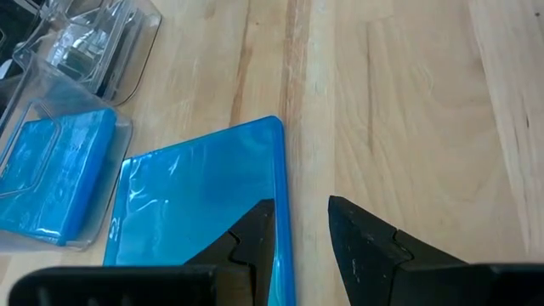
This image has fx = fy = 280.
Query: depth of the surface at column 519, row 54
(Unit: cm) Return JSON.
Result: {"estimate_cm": 17.2}
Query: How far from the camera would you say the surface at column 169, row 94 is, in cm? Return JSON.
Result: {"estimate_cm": 30.6}
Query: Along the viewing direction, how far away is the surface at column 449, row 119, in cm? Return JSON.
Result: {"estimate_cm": 17.5}
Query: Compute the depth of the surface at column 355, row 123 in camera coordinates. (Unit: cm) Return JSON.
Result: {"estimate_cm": 20.1}
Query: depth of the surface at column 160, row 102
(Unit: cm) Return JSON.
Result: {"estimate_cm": 30.9}
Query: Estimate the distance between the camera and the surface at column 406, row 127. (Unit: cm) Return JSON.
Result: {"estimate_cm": 18.5}
